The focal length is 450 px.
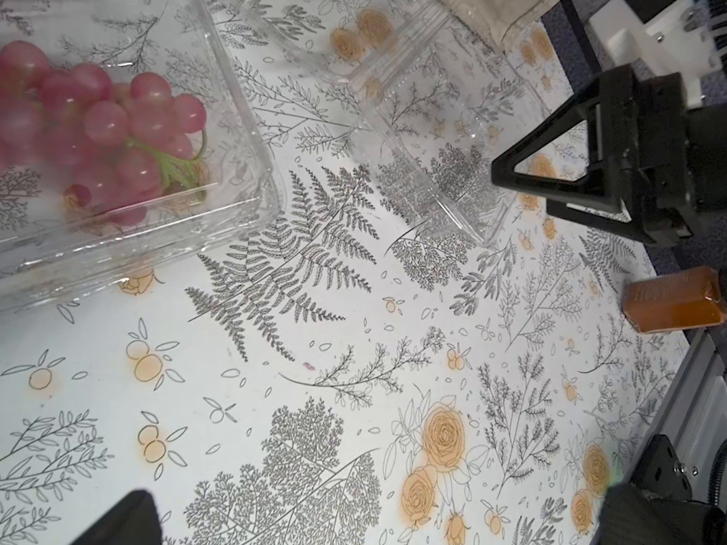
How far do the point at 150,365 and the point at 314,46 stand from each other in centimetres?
23.4

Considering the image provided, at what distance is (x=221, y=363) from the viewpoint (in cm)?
25.1

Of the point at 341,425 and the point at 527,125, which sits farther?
the point at 527,125

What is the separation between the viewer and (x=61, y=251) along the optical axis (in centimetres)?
22.0

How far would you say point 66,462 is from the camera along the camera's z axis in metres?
0.21

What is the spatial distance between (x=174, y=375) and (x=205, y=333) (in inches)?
0.99

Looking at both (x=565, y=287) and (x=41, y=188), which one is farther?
(x=565, y=287)

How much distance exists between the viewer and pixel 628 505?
0.270ft

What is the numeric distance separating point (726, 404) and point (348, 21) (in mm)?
632

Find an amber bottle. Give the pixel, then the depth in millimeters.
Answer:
(677,305), 448 millimeters

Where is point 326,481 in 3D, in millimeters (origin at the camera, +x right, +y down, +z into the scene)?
(-21, 112, 270)

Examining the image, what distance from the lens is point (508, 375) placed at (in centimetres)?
37.3

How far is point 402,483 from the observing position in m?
0.30

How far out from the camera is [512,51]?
1.574 feet

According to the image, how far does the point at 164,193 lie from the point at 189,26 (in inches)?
4.16

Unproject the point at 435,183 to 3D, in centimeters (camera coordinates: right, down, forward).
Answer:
(6.1, -7.0, 37.4)

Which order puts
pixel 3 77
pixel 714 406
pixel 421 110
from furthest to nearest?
pixel 714 406, pixel 421 110, pixel 3 77

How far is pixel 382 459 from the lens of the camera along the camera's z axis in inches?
11.56
